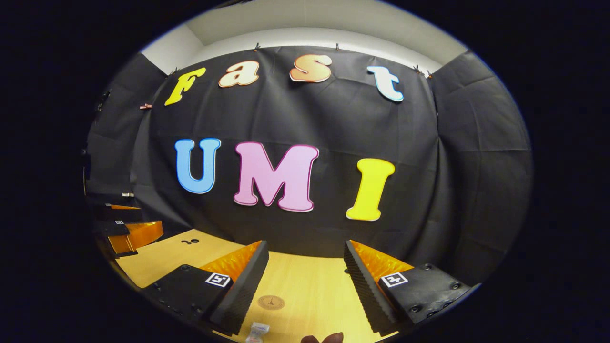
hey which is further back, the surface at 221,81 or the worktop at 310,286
The surface at 221,81
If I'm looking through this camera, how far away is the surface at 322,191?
67.7 centimeters
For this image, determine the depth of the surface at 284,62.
59.7 centimeters
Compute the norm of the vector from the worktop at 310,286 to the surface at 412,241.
65.7 centimeters
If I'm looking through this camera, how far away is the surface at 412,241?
67.3 centimeters
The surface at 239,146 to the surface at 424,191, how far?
98.1 centimeters
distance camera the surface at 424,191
64.0 centimeters
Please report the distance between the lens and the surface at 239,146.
64.6 centimeters
